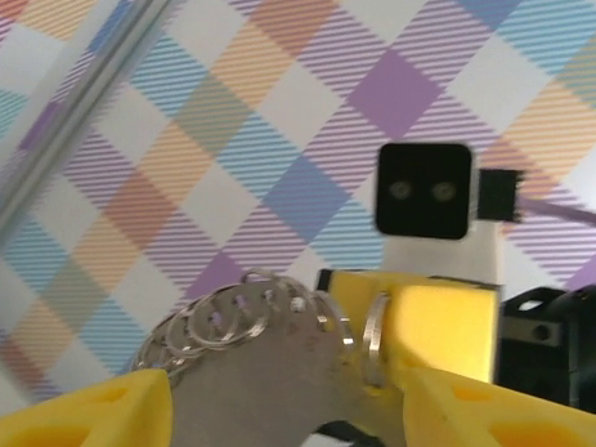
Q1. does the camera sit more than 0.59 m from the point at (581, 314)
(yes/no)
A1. no

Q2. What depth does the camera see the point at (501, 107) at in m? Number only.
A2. 0.614

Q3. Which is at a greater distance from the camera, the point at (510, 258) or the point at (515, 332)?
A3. point at (510, 258)

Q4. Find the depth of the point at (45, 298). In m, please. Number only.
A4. 0.781

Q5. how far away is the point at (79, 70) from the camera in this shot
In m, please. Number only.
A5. 0.688

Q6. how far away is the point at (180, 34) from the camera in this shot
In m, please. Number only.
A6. 0.697

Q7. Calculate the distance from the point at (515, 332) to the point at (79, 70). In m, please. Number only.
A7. 0.676

